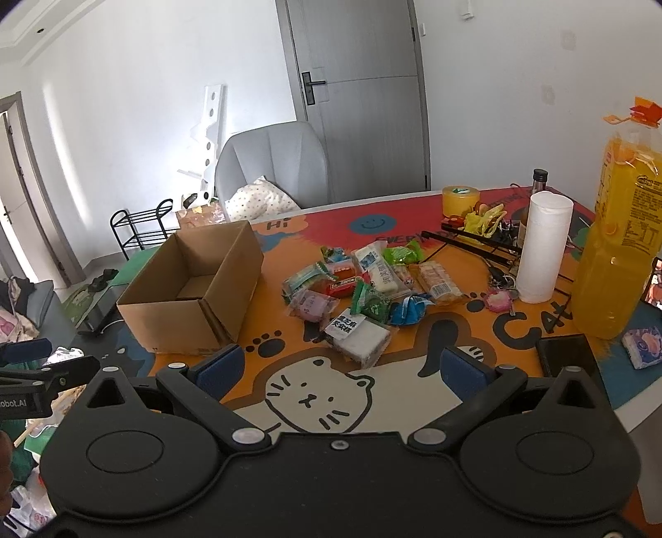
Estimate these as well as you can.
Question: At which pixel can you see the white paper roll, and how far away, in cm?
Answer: x=542, y=248, 32.6cm

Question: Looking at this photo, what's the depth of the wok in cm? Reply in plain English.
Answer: I can't spot any wok.

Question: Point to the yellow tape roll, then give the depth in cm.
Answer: x=459, y=201, 56.7cm

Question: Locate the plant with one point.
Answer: I can't spot any plant.

